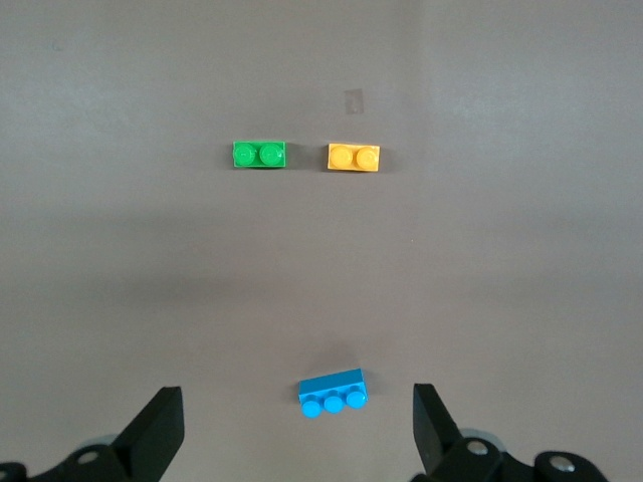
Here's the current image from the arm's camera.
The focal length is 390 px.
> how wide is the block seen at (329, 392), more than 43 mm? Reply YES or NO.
YES
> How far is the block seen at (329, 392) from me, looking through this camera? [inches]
21.5 in
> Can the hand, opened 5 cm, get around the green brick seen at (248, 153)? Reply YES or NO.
YES
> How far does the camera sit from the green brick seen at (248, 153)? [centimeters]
46.3 cm
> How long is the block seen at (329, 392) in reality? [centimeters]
9.6 cm
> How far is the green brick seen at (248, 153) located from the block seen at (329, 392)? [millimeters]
341 mm
